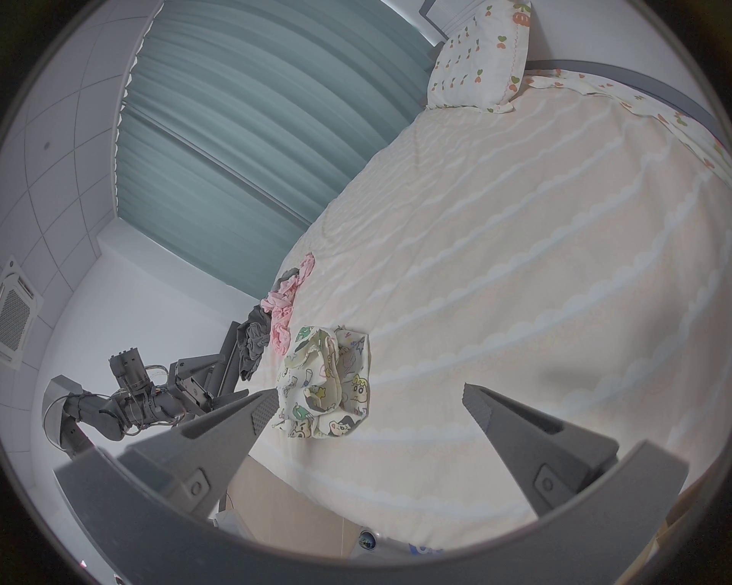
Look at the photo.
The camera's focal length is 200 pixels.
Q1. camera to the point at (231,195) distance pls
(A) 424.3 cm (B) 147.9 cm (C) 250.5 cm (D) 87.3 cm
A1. B

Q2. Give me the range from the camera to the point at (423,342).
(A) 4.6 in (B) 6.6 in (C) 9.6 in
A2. C

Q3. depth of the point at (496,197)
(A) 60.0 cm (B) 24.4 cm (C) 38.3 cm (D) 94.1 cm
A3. B

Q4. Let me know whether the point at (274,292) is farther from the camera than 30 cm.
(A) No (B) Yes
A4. B

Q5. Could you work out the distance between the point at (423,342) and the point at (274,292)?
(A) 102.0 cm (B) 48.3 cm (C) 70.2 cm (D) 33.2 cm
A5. C

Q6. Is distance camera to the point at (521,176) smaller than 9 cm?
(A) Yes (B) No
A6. B

